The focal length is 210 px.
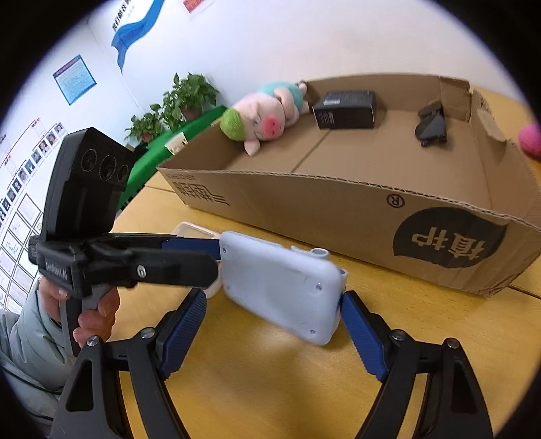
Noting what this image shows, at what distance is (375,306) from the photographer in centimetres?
13.4

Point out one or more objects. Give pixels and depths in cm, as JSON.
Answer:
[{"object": "long cardboard box", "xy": [338, 209], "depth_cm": 12.2}]

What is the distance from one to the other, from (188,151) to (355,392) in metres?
0.385

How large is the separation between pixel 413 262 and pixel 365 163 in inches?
6.12

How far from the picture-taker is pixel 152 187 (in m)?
0.540

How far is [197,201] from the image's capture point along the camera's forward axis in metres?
0.282

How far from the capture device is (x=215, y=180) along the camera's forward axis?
0.620 ft

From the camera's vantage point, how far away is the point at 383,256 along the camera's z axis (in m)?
0.132

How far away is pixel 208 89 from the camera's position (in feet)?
3.297

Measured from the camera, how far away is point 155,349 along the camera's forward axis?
2.57 inches

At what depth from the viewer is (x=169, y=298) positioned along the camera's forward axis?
0.726 ft

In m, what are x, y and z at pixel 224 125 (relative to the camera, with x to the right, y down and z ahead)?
(-0.083, -0.188, 0.321)

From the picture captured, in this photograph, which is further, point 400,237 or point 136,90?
point 136,90

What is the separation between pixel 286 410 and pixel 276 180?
16.5 centimetres

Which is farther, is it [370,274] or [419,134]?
[419,134]

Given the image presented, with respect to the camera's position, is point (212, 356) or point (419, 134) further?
point (419, 134)

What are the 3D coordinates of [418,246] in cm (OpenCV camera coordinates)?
(8.7, 0.8, 10.1)

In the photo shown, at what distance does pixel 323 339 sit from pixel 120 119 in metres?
2.636
